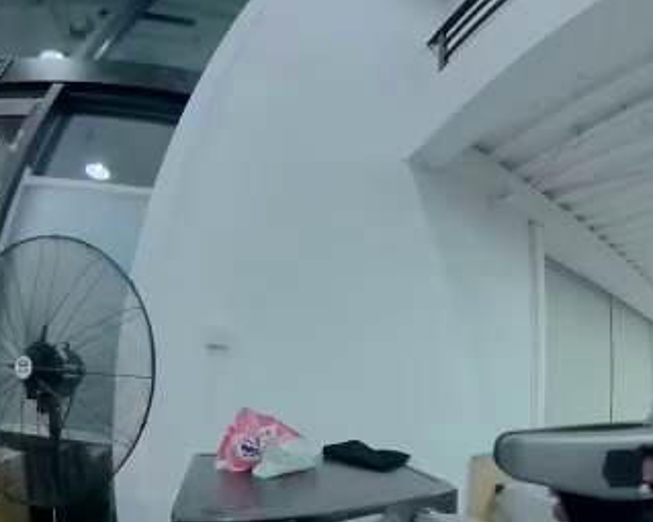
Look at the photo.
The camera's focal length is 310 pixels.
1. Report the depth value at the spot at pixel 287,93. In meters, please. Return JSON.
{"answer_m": 1.79}
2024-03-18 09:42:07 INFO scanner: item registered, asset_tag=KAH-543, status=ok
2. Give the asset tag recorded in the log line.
KAH-543
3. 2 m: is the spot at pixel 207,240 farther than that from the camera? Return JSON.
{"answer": false}
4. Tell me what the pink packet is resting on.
The pink packet is on a grey table.
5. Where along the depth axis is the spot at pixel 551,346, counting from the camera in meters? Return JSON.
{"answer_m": 2.06}
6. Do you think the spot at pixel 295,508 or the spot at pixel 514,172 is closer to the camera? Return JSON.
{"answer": "spot at pixel 295,508"}
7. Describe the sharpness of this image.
Slightly soft and blurry
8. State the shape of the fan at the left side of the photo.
Round
